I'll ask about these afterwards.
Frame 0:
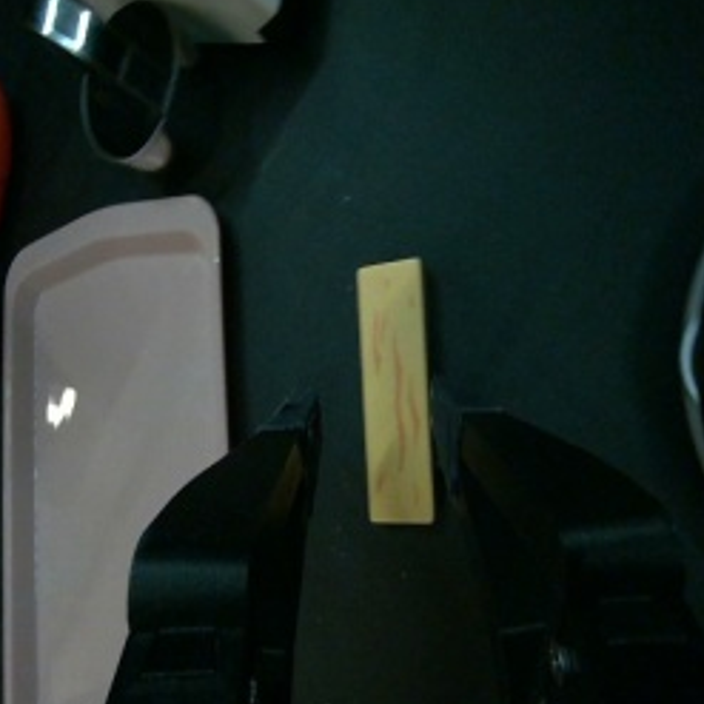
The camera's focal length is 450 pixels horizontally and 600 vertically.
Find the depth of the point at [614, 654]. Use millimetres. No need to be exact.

66 millimetres

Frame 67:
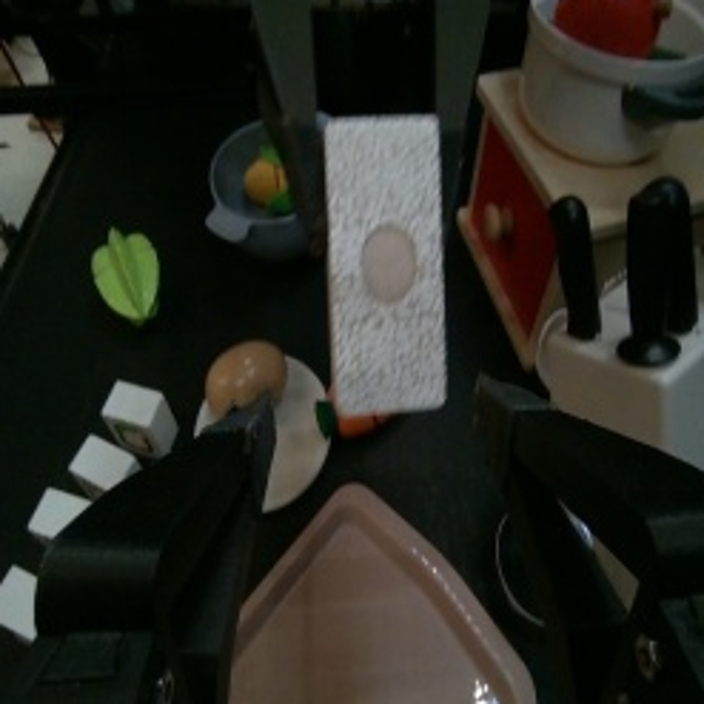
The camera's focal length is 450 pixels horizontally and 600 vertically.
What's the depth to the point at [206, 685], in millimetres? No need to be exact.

98 millimetres

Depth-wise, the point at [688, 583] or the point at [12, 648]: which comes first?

the point at [688, 583]

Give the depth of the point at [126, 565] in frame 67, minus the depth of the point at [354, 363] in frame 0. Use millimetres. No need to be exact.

-113 millimetres

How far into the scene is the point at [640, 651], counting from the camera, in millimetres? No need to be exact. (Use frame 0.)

66 millimetres

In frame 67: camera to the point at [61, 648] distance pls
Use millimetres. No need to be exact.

70 millimetres

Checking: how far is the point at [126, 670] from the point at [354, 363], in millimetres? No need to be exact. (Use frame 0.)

127 millimetres

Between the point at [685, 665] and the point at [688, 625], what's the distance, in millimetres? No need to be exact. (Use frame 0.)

6 millimetres

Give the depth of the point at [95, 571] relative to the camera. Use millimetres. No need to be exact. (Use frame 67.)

71 millimetres

